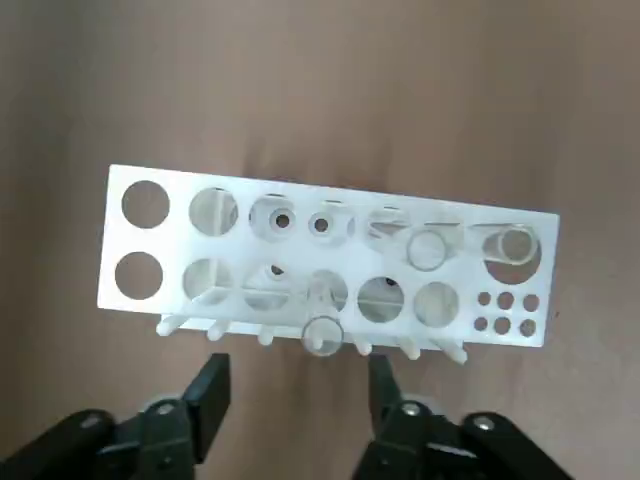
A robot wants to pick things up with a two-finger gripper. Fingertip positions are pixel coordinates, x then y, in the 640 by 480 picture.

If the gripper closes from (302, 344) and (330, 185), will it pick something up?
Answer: Yes

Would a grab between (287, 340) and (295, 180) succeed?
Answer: Yes

